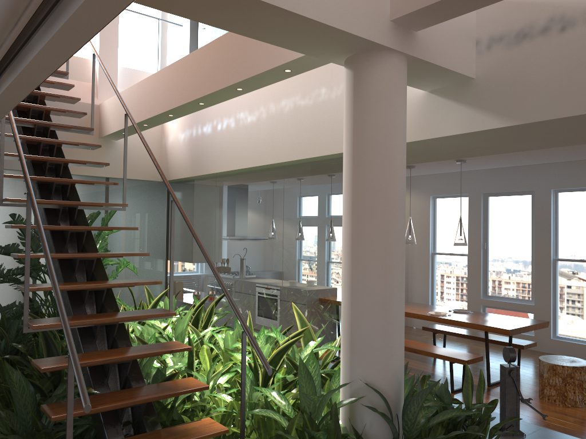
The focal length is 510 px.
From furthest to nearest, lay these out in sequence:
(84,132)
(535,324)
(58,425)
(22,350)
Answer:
(535,324) → (84,132) → (22,350) → (58,425)

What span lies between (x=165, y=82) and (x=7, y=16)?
3081mm

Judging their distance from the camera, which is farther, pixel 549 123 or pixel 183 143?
pixel 183 143

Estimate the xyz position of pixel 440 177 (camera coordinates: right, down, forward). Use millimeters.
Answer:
(2526, -721, 8698)

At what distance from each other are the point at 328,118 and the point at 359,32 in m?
1.59

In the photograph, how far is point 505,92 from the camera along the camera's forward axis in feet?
9.23

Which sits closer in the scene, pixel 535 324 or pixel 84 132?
pixel 84 132

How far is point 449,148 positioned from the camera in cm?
356

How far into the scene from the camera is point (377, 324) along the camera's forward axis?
8.16ft

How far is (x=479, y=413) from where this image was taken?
2996 millimetres

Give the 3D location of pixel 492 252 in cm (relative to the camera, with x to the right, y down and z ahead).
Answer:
(314, 53, 800)

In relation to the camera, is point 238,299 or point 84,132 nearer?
point 84,132

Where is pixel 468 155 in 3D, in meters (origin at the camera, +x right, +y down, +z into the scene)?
(1.34, -0.49, 3.86)

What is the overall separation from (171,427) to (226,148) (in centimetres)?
312

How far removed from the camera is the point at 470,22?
2.93 metres

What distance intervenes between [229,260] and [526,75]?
341cm

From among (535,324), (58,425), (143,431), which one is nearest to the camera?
(143,431)

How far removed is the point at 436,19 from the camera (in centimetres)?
245

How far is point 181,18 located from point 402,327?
6.86 m

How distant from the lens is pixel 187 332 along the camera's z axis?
4.68 metres

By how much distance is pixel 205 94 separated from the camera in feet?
12.8

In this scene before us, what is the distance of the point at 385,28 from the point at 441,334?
6.90 m

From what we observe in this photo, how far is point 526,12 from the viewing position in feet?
8.96
